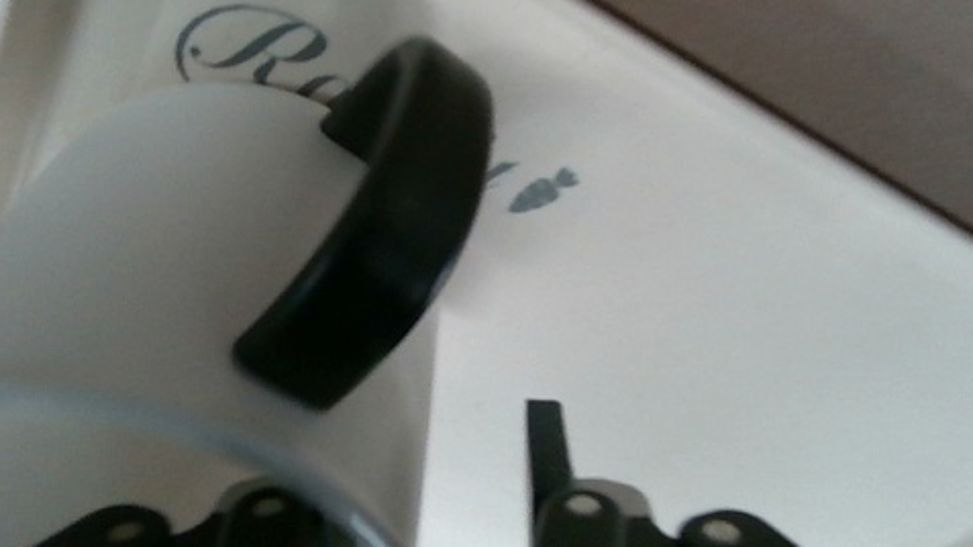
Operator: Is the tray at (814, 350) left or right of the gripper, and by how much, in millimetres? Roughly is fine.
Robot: right: 92 mm
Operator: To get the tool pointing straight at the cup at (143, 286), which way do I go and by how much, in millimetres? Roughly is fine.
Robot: left: 35 mm, up: 53 mm
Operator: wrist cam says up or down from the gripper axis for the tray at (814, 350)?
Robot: up
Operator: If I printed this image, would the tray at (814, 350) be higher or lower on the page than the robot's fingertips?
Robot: higher
